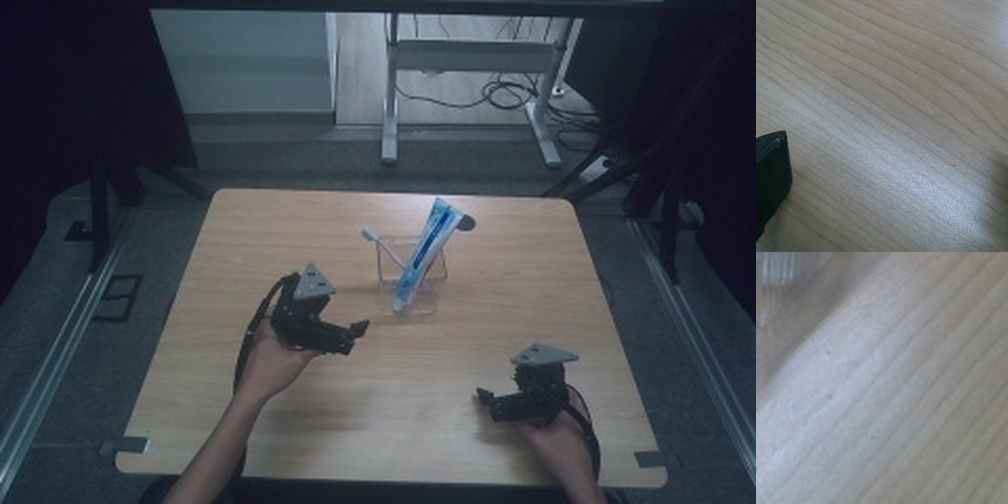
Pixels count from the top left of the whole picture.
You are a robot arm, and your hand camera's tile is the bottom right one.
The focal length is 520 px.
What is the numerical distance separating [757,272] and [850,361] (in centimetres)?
6.2

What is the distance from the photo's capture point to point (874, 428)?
0.23m

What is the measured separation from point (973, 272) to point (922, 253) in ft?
0.09

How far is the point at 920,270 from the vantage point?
0.28 meters

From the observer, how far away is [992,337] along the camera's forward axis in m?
0.27

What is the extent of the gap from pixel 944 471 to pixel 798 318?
0.312 feet

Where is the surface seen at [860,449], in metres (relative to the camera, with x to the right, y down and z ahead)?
(-0.010, 0.030, 0.225)

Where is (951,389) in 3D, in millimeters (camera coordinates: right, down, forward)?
(29, 5, 248)

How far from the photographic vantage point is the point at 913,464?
8.94 inches

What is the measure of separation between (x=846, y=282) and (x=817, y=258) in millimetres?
20

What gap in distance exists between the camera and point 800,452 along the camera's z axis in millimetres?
219

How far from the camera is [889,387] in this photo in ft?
0.80

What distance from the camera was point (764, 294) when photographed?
229mm

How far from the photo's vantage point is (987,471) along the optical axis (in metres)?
0.23

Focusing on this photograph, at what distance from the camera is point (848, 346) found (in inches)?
9.77

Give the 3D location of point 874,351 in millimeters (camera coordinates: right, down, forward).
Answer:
(-4, -13, 249)
